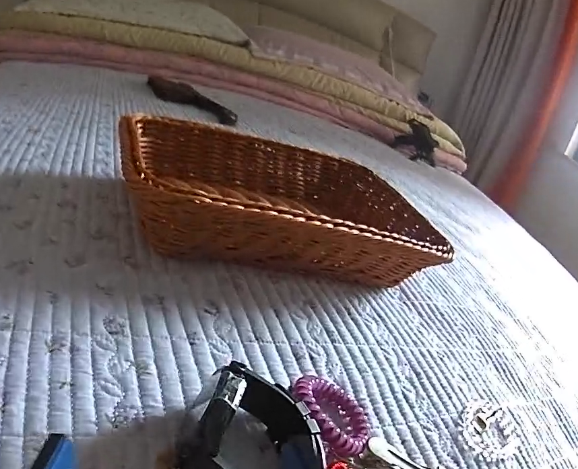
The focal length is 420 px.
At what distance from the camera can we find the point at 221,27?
1188mm

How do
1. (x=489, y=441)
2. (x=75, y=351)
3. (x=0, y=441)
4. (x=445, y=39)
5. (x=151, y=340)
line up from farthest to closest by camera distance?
(x=445, y=39) > (x=489, y=441) > (x=151, y=340) > (x=75, y=351) > (x=0, y=441)

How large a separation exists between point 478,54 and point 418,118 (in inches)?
47.25

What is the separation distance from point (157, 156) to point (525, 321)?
511 millimetres

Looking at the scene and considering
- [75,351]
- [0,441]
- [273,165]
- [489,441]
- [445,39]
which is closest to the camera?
[0,441]

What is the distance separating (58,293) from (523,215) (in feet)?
7.35

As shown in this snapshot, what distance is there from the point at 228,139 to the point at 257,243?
16.2 cm

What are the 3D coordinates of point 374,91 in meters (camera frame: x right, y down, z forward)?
(0.323, -0.516, 1.418)

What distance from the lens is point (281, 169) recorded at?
1.457 feet

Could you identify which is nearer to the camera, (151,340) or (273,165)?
(151,340)

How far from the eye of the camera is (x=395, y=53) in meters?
1.96

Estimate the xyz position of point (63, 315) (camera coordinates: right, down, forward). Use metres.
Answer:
(-0.122, 0.041, 0.199)

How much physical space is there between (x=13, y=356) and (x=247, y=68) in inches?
46.61

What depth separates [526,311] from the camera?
552 mm

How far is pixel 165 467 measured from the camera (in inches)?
5.87

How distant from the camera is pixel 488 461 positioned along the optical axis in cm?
23.5

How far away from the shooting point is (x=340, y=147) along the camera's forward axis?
37.23 inches

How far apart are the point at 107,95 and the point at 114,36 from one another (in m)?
0.46

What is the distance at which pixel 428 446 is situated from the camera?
229 millimetres

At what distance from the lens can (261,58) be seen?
1212 millimetres

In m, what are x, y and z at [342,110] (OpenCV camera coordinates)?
(0.195, -0.422, 1.370)

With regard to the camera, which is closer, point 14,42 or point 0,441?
point 0,441

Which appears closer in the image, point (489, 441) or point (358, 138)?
point (489, 441)
